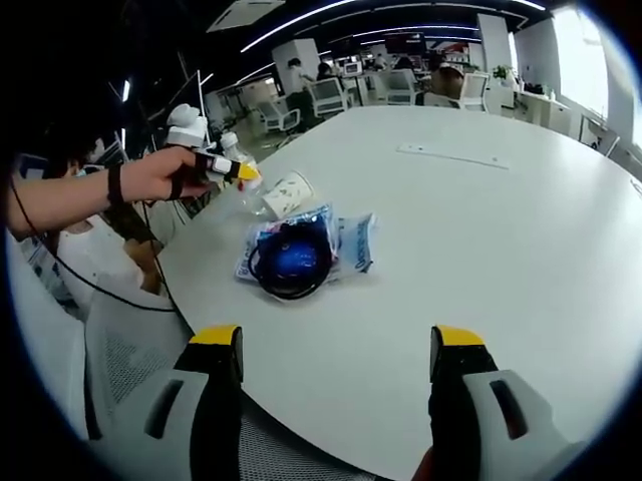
What's the camera depth reading for the bottle at (251, 189)? -> approximately 38.0 cm
How much does the cup measure along its longest side? -> approximately 8.2 cm
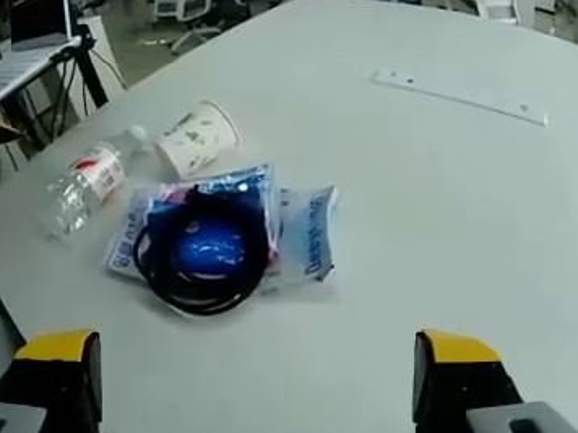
What's the camera depth reading for the cup? -> approximately 37.2 cm
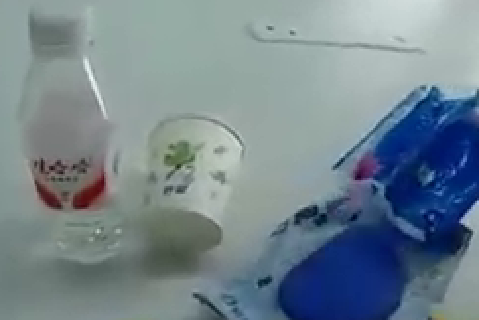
What's the camera depth reading for the bottle? -> approximately 17.5 cm
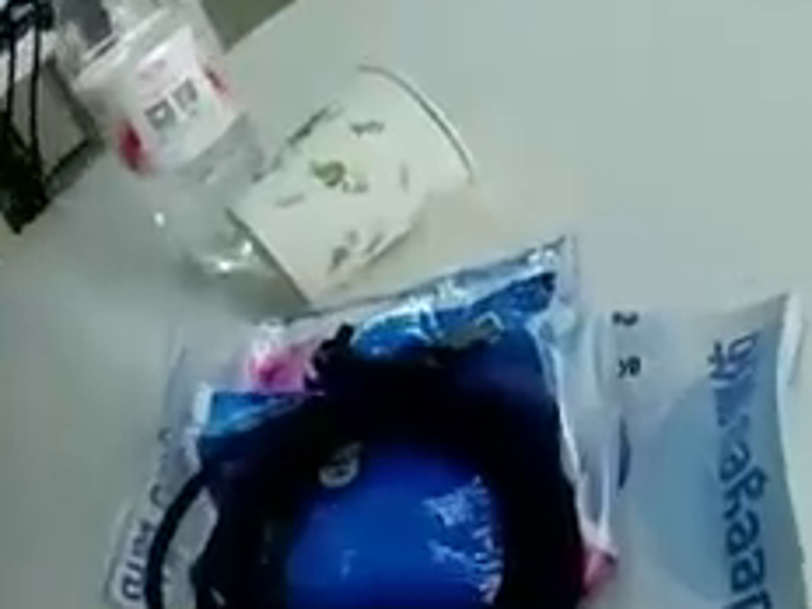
What's the camera depth reading for the bottle at (134, 50)? -> approximately 25.5 cm
